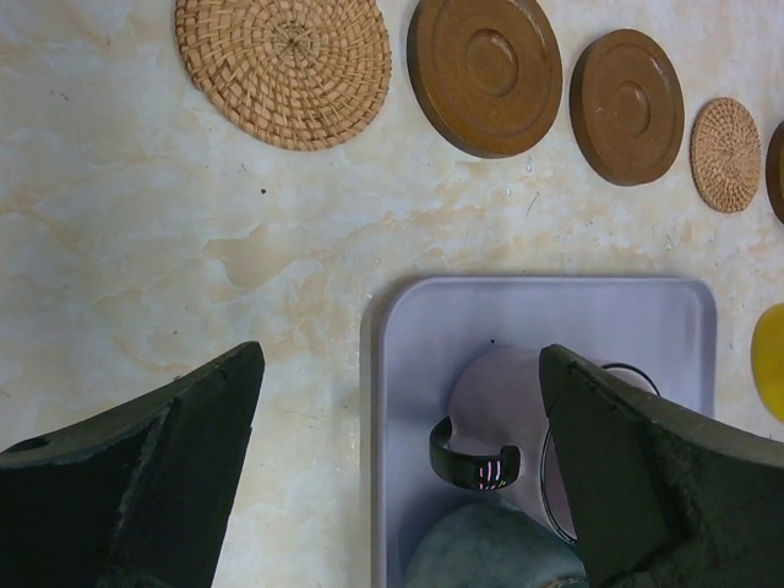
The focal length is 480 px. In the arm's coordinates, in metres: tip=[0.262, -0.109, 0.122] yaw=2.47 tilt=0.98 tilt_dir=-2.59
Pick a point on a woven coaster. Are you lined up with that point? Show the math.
Woven coaster: pixel (295, 70)
Where the gripper would land if it went straight down: (309, 337)
Error right in the picture ~ -0.011 m
Error up in the picture ~ 0.133 m
Picture right, in the arm's axes = (cos(yaw), sin(yaw)) = (cos(2.47), sin(2.47)) = (-0.783, 0.622)
Picture up, in the arm's axes = (-sin(yaw), cos(yaw)) = (-0.622, -0.783)
Move = error right * picture right + error up * picture up = -0.011 * (-0.783, 0.622) + 0.133 * (-0.622, -0.783) = (-0.074, -0.111) m
Goal = tip + move = (0.262, -0.109) + (-0.074, -0.111) = (0.188, -0.220) m
Length of the move = sqrt((-0.074)**2 + (-0.111)**2) = 0.133 m
Lined up (within 0.02 m)? 0.133 >= 0.02, so no
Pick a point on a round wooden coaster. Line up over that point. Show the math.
Round wooden coaster: pixel (483, 58)
Where the gripper would land if it went straight down: (309, 337)
Error right in the picture ~ 0.101 m
Error up in the picture ~ 0.164 m
Picture right, in the arm's axes = (cos(yaw), sin(yaw)) = (cos(2.47), sin(2.47)) = (-0.783, 0.622)
Picture up, in the arm's axes = (-sin(yaw), cos(yaw)) = (-0.622, -0.783)
Move = error right * picture right + error up * picture up = 0.101 * (-0.783, 0.622) + 0.164 * (-0.622, -0.783) = (-0.181, -0.066) m
Goal = tip + move = (0.262, -0.109) + (-0.181, -0.066) = (0.081, -0.175) m
Length of the move = sqrt((-0.181)**2 + (-0.066)**2) = 0.193 m
Lined up already (within 0.02 m)? 0.193 >= 0.02, so no
